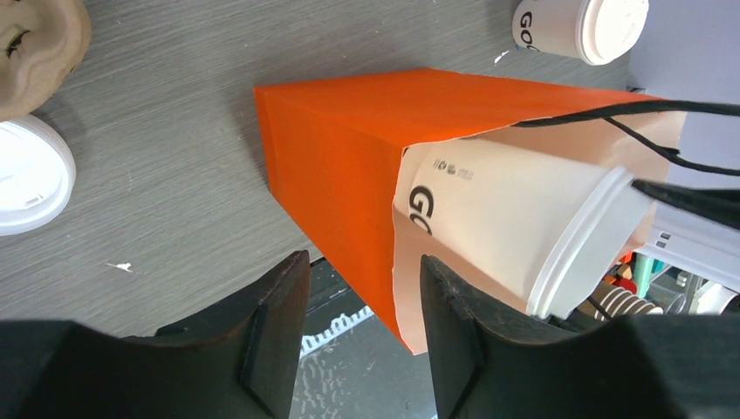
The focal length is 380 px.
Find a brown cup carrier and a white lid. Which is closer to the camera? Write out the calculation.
Brown cup carrier: at (44, 25), depth ≈ 23.6 cm
White lid: at (37, 161), depth ≈ 27.2 cm
Compare the depths: 23.6 < 27.2
Closer: brown cup carrier
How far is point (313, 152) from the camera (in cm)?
23.2
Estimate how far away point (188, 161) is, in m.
0.357
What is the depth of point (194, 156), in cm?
35.8
